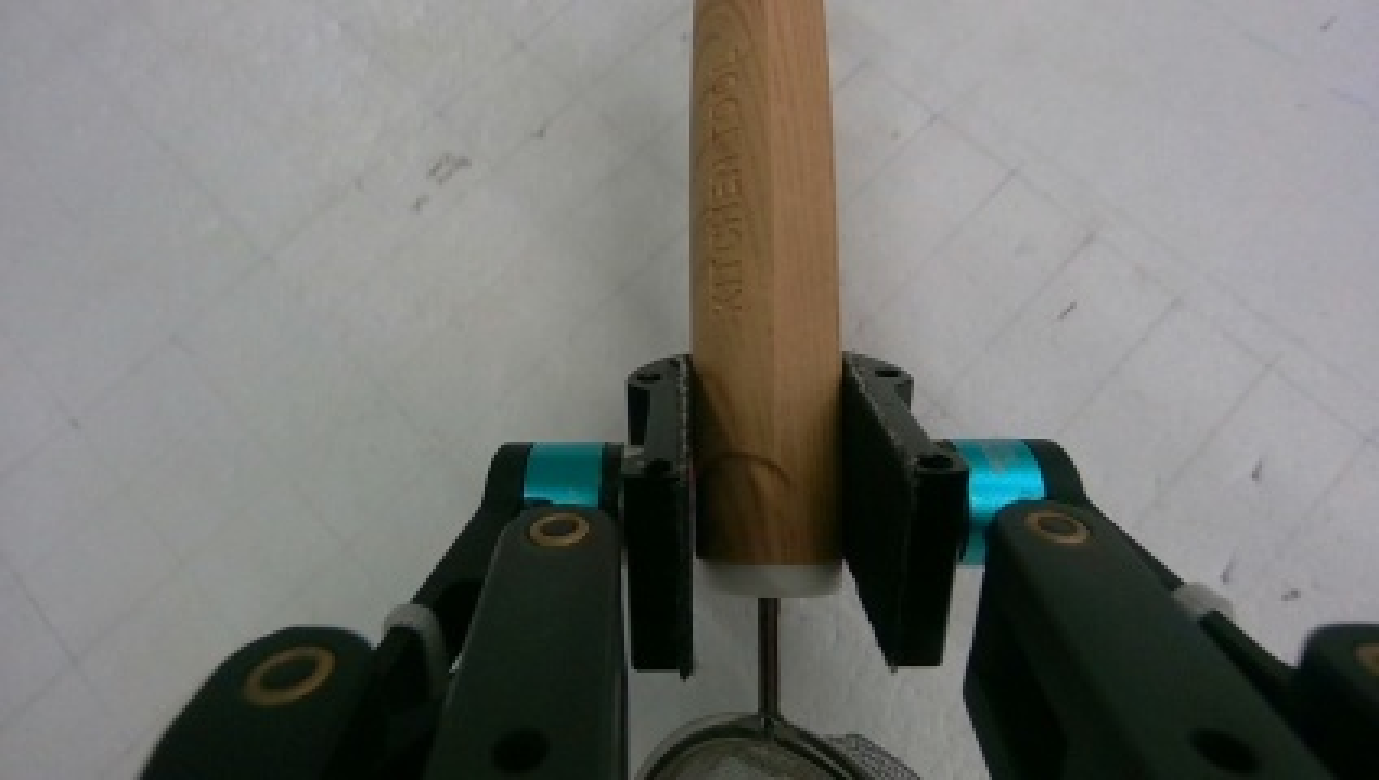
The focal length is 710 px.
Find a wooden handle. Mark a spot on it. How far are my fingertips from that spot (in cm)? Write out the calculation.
Where the fingertips would meet: at (744, 443), depth ≈ 11.2 cm
Wooden handle: at (762, 235), depth ≈ 9.8 cm
Forward = object depth - fingertip depth = 9.8 - 11.2 = -1.4 cm
Right of the fingertips ≈ 0.1 cm
Down from the fingertips ≈ -3.0 cm
Total distance = sqrt(forward^2 + right^2 + down^2) = sqrt((-1.4)^2 + 0.1^2 + (-3.0)^2) = 3.3 cm
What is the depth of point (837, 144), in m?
0.147
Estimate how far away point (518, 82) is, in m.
0.153
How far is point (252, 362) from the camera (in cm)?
14.0
